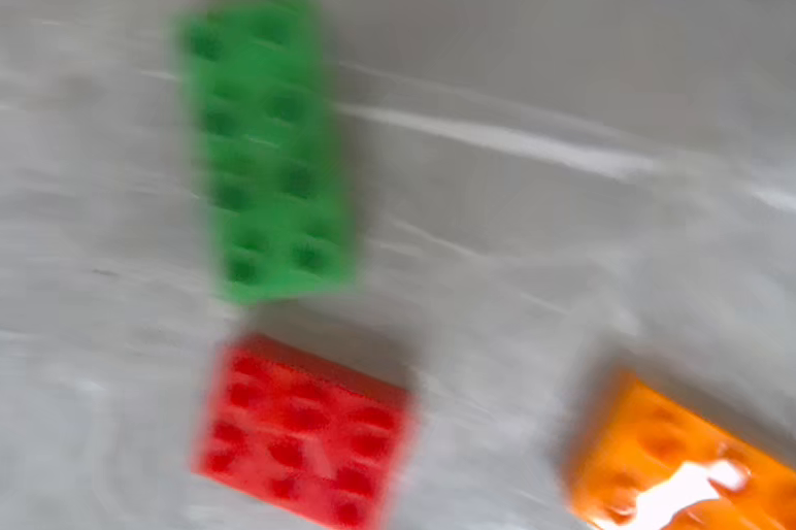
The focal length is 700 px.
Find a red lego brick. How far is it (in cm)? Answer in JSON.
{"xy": [305, 426], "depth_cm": 16.6}
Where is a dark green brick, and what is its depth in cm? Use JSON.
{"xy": [251, 47], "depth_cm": 15.8}
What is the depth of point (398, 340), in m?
0.180
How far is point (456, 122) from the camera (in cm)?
17.1
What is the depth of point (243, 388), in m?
0.167
